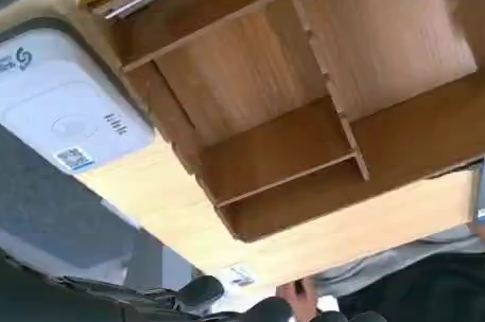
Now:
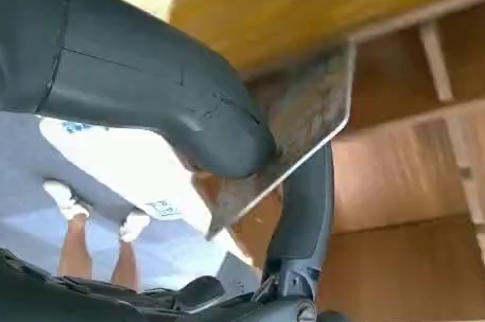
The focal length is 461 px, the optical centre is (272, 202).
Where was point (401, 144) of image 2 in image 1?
[268, 47]
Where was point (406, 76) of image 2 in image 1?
out of view
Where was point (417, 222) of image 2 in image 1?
[289, 112]
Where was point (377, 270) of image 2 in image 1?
[267, 149]
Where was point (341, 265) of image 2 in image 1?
[239, 155]
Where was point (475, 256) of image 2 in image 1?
[332, 121]
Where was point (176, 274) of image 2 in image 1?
out of view
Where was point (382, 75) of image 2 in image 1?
out of view
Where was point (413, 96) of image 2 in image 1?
out of view
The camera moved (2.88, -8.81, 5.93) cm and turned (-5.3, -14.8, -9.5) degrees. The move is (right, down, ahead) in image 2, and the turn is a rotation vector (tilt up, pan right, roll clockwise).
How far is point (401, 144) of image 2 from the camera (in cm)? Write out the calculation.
Match in image 1: (268, 47)
Lens distortion: small
With the camera's turn undone = (268, 47) rotated by (5.3, 14.8, 9.5) degrees = (423, 2)
Parallax in y = 2 - 144 = -142 px
Pixels from centre = 2 - 202 = -200 px
Depth = (focal length * move down - pixels from centre * move ahead) / parallax = (461 * (-8.81) - (-200) * 5.93) / (-142) = (-4061.41 - (-1186)) / (-142) = -2875.41 / (-142) = 20.2 cm
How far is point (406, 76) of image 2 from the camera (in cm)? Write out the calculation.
Match in image 1: out of view, so can't triangulate
Depth by eye ≈ 15.0 cm
